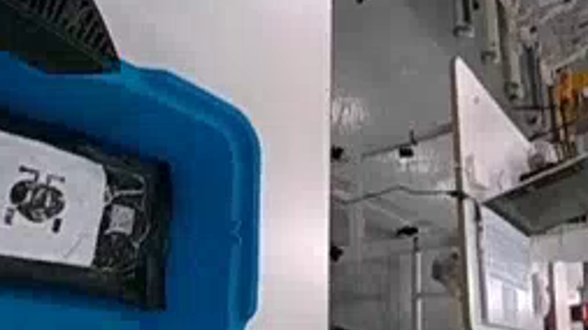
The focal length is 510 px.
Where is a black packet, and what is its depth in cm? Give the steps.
Location: (36, 212)
Edges: (20, 283), (36, 124)
Apparent span = sqrt((36 - 20)**2 + (283 - 124)**2) = 160 px
True span ~ 7.9 cm
Distance from the camera = focal length * true span / apparent span = 510 * 7.9 / 160 = 25.2 cm
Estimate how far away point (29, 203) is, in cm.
23.4
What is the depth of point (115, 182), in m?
0.273
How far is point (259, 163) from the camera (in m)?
0.301
